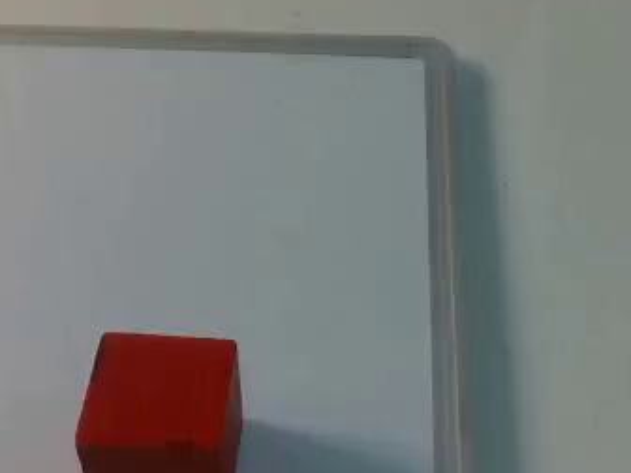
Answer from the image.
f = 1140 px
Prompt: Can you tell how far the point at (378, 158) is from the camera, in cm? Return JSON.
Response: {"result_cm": 57.5}

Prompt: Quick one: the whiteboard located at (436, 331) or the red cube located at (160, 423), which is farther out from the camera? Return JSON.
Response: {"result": "whiteboard"}

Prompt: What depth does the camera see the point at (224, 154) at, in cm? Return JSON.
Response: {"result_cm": 57.7}

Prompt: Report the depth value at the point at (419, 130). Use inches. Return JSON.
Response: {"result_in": 23.3}

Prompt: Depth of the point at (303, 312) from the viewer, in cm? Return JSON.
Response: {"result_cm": 50.0}

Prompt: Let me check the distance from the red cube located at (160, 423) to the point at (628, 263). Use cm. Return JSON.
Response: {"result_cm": 24.5}

